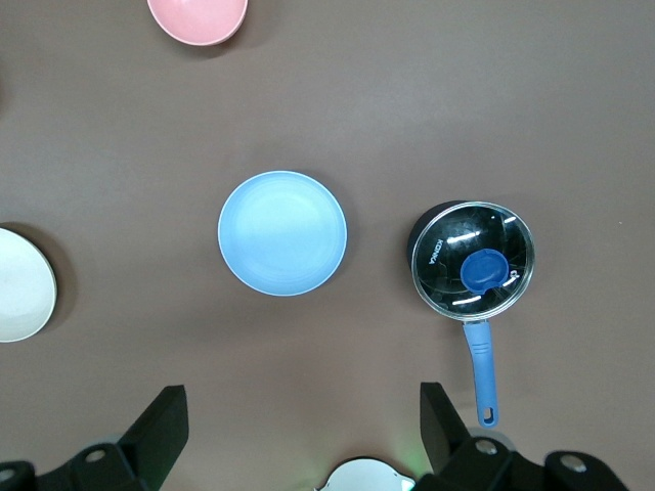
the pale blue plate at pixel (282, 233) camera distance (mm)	628
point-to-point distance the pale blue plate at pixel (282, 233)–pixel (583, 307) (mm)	500
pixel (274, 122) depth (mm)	596
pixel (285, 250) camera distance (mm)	632
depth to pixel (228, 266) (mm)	645
